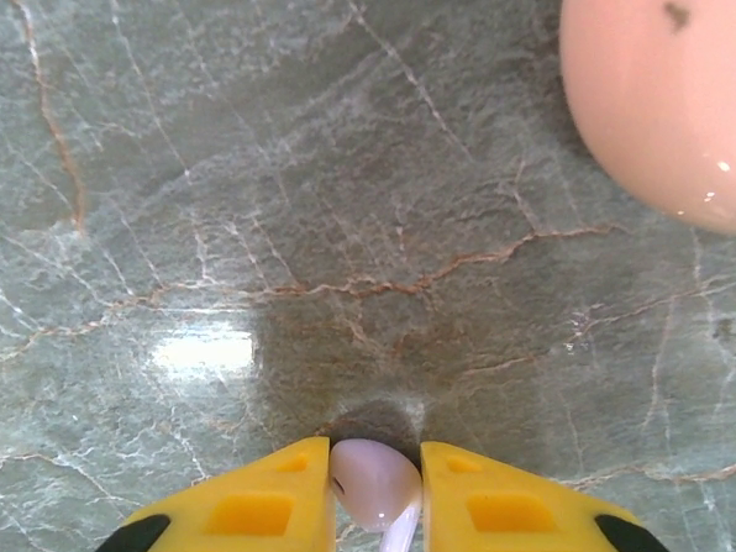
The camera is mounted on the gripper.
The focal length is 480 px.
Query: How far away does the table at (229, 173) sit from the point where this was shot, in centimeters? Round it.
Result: Roughly 7 cm.
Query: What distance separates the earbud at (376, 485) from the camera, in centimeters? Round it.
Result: Roughly 8 cm.
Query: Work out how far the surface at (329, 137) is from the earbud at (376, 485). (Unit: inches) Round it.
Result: Roughly 2 in.
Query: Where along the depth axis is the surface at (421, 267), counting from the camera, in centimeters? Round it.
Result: Roughly 8 cm.
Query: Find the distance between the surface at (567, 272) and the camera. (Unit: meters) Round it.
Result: Roughly 0.07 m.
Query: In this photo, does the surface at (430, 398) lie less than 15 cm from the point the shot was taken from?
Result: Yes.
